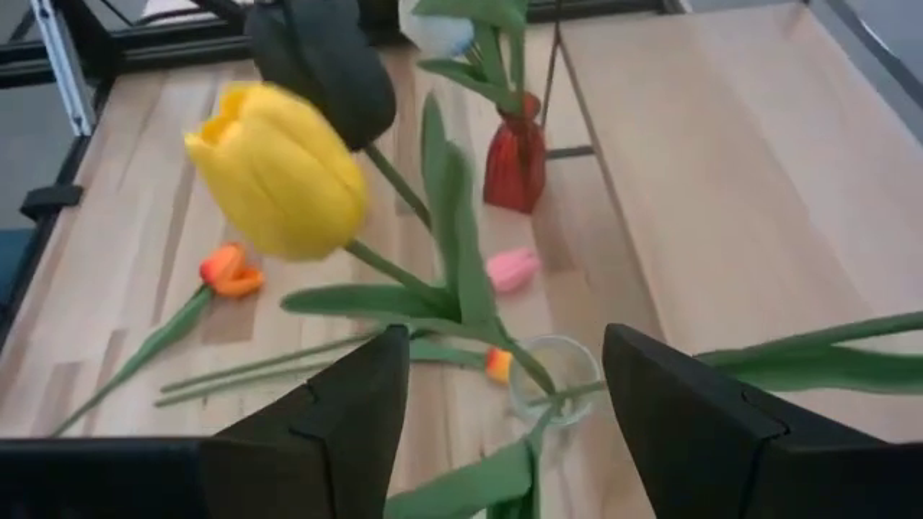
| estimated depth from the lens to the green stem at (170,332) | 16 inches |
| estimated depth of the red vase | 17 inches |
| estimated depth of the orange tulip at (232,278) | 16 inches |
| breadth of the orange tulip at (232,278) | 2 inches |
